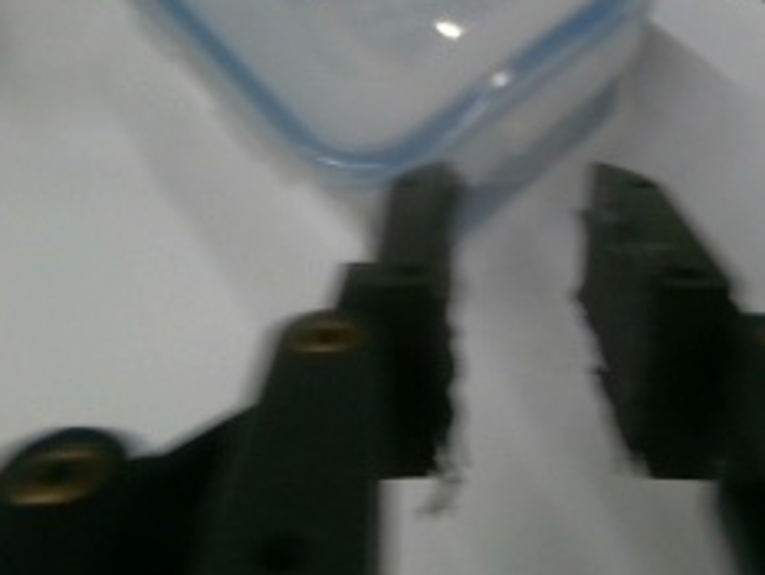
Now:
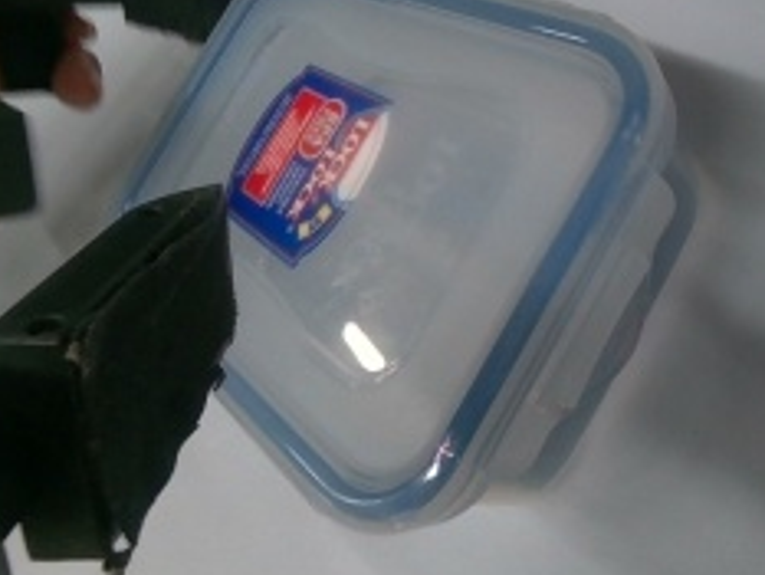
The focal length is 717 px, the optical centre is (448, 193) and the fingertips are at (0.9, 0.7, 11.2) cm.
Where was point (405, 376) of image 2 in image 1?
[397, 83]
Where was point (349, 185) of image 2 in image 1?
out of view
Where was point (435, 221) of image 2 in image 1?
out of view
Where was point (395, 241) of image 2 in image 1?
out of view
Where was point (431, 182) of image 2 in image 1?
out of view
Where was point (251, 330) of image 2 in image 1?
[248, 23]
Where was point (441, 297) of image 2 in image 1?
[446, 41]
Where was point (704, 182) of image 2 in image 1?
[625, 97]
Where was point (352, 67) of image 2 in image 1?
out of view
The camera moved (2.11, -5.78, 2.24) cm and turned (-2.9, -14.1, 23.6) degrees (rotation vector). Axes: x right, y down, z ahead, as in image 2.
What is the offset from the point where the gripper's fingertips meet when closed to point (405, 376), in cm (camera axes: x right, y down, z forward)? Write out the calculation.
Match in image 1: (397, 83)
Lens distortion: small
With the camera's turn undone = (397, 83) rotated by (2.9, 14.1, -23.6) degrees = (522, 40)
Shift in y = 40 - 376 = -336 px
Pixels from centre = 40 - 193 = -153 px
Depth = (focal length * move down - pixels from centre * move ahead) / shift = (717 * (-5.78) - (-153) * 2.24) / (-336) = (-4144.26 - (-342.72)) / (-336) = -3801.54 / (-336) = 11.3 cm
Right of the camera = (x - centre x) * depth / focal length = (405 - 448) * 11.3 / 717 = -0.7 cm
Down from the camera = (y - centre y) * depth / focal length = (376 - 193) * 11.3 / 717 = 2.9 cm
From the fingertips = (right, down, depth) - fingertips = (-0.7, 2.9, 11.3) - (0.9, 0.7, 11.2) = (-1.6, 2.2, 0.1) cm
Would the fingertips close on that exact spot? no
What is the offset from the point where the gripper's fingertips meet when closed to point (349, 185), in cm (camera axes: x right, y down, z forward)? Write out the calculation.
Match in image 1: out of view, so can't triangulate
Depth by eye ≈ 13.3 cm
Right of the camera = (x - centre x) * depth / focal length = (349 - 448) * 13.3 / 717 = -1.8 cm
Down from the camera = (y - centre y) * depth / focal length = (185 - 193) * 13.3 / 717 = -0.1 cm
From the fingertips = (right, down, depth) - fingertips = (-1.8, -0.1, 13.3) - (0.9, 0.7, 11.2) = (-2.7, -0.8, 2.1) cm
Would the fingertips close on that exact spot? no
